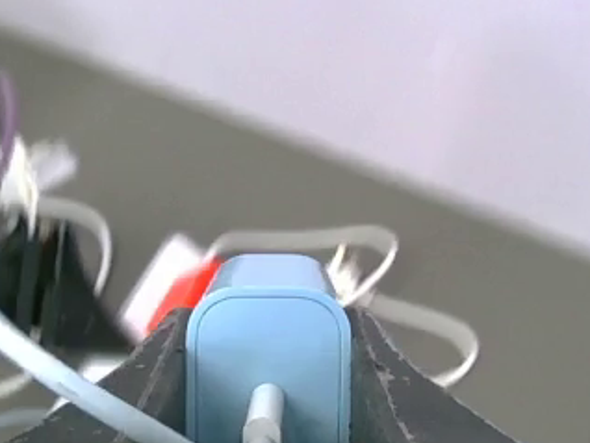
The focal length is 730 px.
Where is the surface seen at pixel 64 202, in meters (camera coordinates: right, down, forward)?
(-0.234, -0.019, 0.736)

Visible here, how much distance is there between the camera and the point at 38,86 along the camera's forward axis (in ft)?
2.80

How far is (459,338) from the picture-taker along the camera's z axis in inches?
24.50

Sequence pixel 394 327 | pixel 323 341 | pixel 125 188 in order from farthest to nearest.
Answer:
1. pixel 125 188
2. pixel 394 327
3. pixel 323 341

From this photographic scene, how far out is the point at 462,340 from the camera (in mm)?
621

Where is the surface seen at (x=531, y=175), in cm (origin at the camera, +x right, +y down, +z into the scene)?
(21.4, -4.2, 65.9)

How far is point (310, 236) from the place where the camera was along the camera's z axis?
69.7 centimetres

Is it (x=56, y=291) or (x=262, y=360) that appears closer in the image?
(x=262, y=360)

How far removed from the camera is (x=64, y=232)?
529 millimetres

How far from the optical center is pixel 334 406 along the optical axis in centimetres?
11.9

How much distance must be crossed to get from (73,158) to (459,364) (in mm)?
451

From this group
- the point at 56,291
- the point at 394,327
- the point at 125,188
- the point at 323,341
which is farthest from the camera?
the point at 125,188

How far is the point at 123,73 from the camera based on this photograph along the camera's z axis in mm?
862

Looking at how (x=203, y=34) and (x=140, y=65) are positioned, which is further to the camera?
(x=140, y=65)

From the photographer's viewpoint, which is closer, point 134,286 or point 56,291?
point 56,291

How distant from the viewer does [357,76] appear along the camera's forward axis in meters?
0.69

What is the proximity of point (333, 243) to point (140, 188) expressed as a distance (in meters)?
0.21

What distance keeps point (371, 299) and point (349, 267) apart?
40 millimetres

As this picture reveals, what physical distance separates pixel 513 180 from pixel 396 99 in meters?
0.13

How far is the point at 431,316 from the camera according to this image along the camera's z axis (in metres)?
0.64

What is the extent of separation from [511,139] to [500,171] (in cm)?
4.3

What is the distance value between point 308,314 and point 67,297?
0.45 meters

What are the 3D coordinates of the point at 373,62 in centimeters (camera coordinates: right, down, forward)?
(7.2, -14.5, 66.4)
